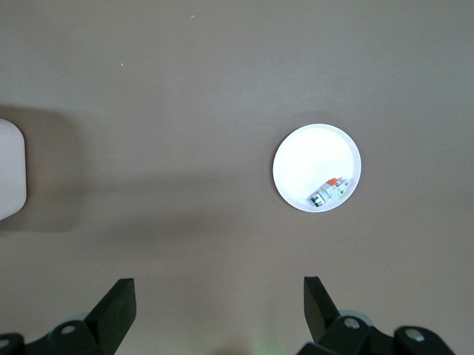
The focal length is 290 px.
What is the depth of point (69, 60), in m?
0.558
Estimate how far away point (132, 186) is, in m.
0.602
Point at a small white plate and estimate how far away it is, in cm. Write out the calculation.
Location: (318, 153)
Endpoints: (273, 168), (361, 168)
Span in the image = 361 - 273 = 88 px
Real span: about 18.5 cm
Depth = focal length * real span / span in the image = 290 * 18.5 / 88 = 61.0 cm
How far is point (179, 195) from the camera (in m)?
0.609
